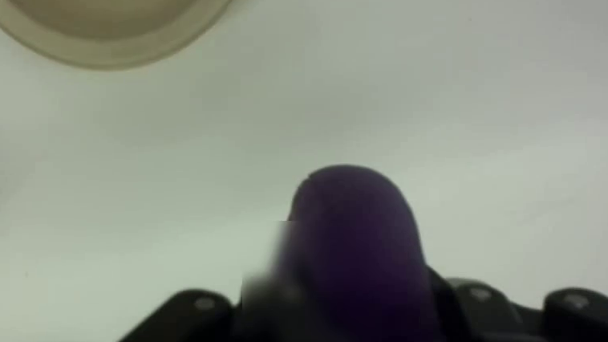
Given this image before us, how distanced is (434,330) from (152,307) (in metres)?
0.25

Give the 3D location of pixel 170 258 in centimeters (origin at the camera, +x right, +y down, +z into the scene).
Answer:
(-7.9, 5.2, 34.1)

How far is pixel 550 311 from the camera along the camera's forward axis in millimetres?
127

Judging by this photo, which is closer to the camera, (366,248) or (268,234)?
(366,248)

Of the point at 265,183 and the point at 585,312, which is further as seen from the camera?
the point at 265,183

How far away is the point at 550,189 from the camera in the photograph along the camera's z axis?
1.098 feet

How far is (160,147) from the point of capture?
1.067ft

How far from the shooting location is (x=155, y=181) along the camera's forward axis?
33.0cm

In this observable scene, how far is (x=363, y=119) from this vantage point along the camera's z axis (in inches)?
12.73

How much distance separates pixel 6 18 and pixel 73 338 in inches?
7.75

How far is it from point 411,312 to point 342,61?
0.20 meters

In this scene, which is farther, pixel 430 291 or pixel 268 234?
pixel 268 234

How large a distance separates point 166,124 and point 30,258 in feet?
0.40

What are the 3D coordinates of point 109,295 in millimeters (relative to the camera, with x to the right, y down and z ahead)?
(-119, 76, 346)

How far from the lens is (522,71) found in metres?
0.32

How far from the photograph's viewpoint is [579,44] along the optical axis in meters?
0.32

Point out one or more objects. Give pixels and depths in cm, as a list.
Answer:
- flat white tabletop (115, 162): 32.7 cm

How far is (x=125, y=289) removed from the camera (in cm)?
34.5
